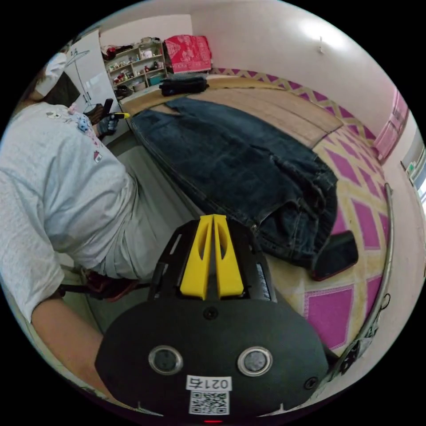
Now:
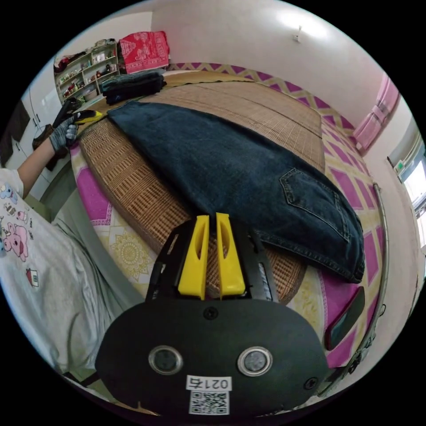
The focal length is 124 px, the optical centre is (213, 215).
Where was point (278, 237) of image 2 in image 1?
[250, 151]
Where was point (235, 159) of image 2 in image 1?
[239, 127]
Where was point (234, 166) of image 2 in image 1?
[237, 129]
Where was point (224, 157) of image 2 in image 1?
[233, 126]
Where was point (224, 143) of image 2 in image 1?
[236, 121]
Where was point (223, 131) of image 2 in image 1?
[238, 116]
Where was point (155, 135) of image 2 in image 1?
[197, 115]
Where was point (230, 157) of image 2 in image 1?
[237, 126]
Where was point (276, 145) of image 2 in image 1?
[271, 124]
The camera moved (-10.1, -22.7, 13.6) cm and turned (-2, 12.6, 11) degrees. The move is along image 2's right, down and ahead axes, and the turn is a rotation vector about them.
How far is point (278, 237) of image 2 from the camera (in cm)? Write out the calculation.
In image 1: (250, 151)
Lens distortion: too large to triangulate
Estimated depth: about 17.2 cm
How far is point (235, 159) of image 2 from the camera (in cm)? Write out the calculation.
In image 1: (239, 127)
Lens distortion: too large to triangulate
Estimated depth: about 24.5 cm
